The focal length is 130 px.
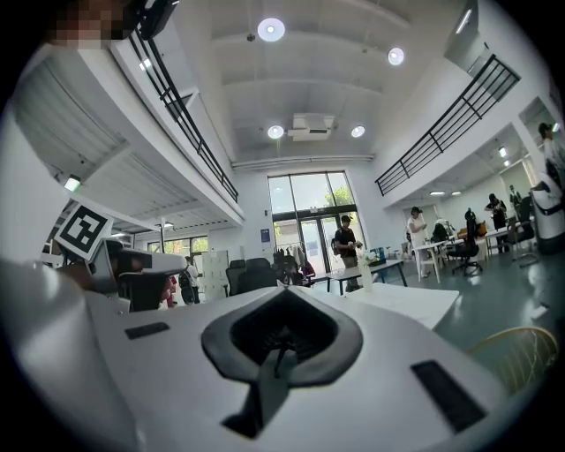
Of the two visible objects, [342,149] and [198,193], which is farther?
[342,149]

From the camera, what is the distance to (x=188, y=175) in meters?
1.600

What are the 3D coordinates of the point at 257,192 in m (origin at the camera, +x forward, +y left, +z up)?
(4.813, 1.092, 1.184)

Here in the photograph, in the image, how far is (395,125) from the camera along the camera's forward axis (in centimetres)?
316.6

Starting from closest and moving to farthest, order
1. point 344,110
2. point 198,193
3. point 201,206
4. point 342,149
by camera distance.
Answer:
point 198,193 → point 201,206 → point 344,110 → point 342,149

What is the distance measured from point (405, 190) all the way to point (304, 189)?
3651mm

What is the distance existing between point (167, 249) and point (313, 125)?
7046mm

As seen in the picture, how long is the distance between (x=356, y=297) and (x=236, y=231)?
4.201 metres

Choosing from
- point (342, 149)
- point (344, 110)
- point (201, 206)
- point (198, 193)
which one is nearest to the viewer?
point (198, 193)

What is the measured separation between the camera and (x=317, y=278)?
4196 millimetres

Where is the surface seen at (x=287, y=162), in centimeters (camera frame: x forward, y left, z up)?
(483.3, -2.4, 233.6)

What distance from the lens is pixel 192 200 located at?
8.647 ft

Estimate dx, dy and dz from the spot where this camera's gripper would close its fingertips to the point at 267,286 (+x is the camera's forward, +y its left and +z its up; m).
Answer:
(1.328, 0.218, -0.666)

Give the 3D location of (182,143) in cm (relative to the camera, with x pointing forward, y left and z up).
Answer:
(134.1, 138.9, 107.0)

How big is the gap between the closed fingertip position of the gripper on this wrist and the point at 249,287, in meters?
1.378

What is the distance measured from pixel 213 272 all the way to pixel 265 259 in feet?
9.572

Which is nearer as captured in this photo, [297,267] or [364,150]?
[297,267]

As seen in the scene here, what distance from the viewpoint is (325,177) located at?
5351 mm

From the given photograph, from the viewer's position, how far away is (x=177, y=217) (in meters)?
3.385

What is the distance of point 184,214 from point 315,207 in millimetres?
4412

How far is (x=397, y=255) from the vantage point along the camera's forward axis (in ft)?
12.284

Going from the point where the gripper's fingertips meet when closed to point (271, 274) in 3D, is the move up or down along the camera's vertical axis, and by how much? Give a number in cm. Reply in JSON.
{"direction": "down", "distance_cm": 55.8}

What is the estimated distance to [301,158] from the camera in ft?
15.499

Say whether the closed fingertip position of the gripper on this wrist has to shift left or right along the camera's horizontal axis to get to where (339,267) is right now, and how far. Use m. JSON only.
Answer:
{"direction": "right", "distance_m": 1.852}

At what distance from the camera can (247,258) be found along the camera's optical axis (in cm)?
413.7

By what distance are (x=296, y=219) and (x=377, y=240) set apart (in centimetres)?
311.0

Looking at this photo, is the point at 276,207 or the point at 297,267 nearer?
the point at 297,267
